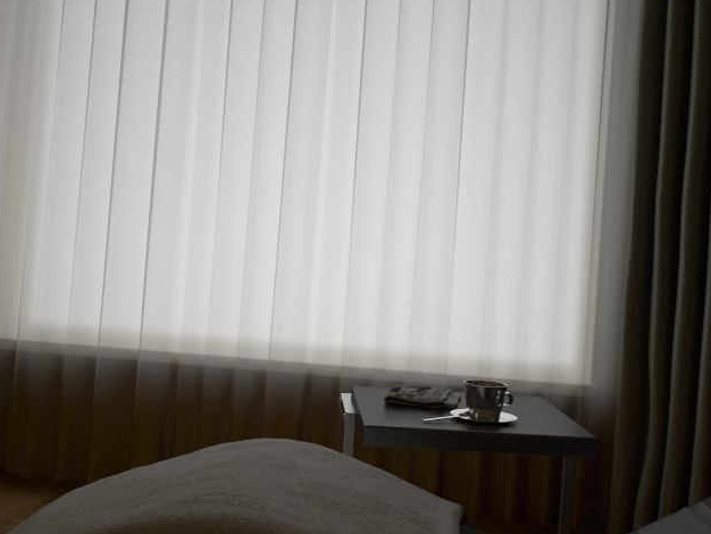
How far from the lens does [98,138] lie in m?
3.29

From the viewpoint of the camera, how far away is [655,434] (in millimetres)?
2959

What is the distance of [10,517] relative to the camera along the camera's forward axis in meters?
3.02

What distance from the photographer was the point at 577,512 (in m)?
3.15

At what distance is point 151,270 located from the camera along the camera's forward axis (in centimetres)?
326

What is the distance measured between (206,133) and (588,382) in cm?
145

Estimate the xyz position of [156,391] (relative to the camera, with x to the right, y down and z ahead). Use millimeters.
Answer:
(-647, 403, 3271)

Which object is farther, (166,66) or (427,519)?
(166,66)

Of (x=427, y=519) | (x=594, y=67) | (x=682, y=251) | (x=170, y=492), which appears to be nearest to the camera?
(x=170, y=492)

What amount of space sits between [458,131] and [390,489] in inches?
62.3

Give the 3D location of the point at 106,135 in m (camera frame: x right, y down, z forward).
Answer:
(-0.83, -0.43, 3.30)

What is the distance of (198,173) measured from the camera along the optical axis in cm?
325

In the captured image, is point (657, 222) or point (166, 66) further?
point (166, 66)

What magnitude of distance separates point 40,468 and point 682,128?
2.30 m

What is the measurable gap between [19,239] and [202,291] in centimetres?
65

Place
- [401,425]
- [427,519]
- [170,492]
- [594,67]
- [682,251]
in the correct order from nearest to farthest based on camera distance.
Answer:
[170,492] < [427,519] < [401,425] < [682,251] < [594,67]

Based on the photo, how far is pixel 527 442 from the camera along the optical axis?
6.98 feet

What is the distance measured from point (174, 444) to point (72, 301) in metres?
0.57

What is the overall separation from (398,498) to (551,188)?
161 centimetres

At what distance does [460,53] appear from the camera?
315 centimetres

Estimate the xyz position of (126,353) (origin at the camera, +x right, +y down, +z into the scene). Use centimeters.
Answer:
(-75, 29, 332)

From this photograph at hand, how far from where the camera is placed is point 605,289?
3136 millimetres

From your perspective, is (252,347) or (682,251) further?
(252,347)
